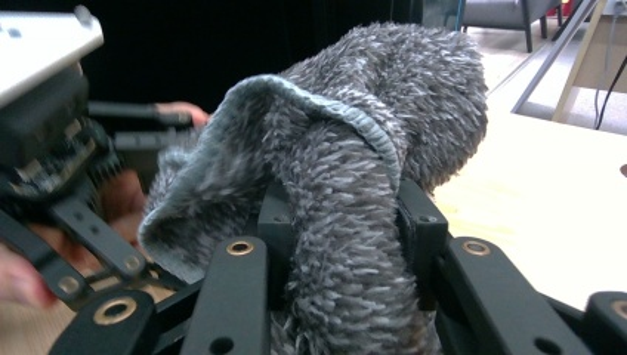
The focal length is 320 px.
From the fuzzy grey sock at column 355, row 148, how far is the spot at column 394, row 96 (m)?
approx. 0.028 meters
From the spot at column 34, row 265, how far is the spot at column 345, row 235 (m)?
approx. 0.129 meters
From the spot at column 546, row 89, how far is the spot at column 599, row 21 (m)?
approx. 0.686 meters
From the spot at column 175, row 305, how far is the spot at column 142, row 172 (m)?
approx. 0.139 meters
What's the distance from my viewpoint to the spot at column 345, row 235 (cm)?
approx. 7.1 centimeters
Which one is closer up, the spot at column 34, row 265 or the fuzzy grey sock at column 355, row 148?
the fuzzy grey sock at column 355, row 148
